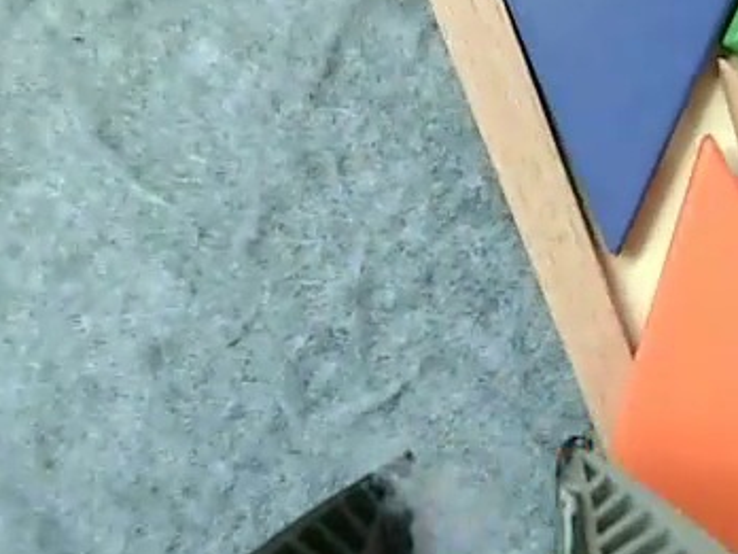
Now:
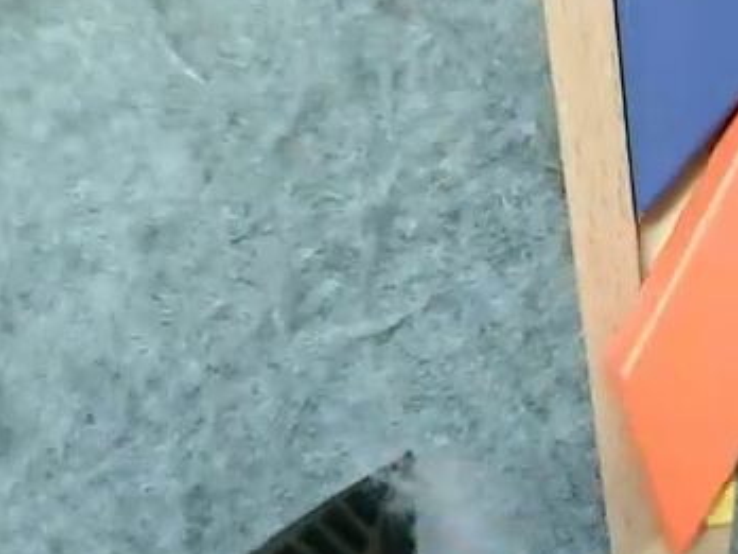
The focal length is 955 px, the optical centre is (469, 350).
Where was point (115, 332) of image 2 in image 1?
[144, 449]
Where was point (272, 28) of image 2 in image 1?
[219, 142]
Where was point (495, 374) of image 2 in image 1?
[503, 420]
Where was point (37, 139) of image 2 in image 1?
[34, 289]
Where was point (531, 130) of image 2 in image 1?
[478, 183]
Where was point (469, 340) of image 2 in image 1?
[471, 393]
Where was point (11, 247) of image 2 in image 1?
[36, 390]
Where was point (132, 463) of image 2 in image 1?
out of view
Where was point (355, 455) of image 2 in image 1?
hidden
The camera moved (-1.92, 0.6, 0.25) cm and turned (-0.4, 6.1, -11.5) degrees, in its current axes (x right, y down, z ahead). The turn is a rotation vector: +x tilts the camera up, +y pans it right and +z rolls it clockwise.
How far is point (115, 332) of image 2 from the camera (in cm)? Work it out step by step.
In image 1: (144, 449)
Lens distortion: small
Corrected for the turn = (144, 449) rotated by (0.4, -6.1, 11.5) degrees = (13, 366)
Disparity in x = 13 - 115 = -102 px
Pixels from centre = 13 - 469 = -456 px
Depth = (focal length · move right - pixels from centre · move ahead) / disparity = (955 · (-1.92) - (-456) · 0.25) / (-102) = (-1833.6 - (-114)) / (-102) = -1719.6 / (-102) = 16.9 cm
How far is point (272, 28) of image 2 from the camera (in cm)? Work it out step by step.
In image 1: (219, 142)
Lens distortion: small
Corrected for the turn = (219, 142) rotated by (0.4, -6.1, 11.5) degrees = (157, 71)
Disparity in x = 157 - 272 = -115 px
Pixels from centre = 157 - 469 = -312 px
Depth = (focal length · move right - pixels from centre · move ahead) / disparity = (955 · (-1.92) - (-312) · 0.25) / (-115) = (-1833.6 - (-78)) / (-115) = -1755.6 / (-115) = 15.3 cm
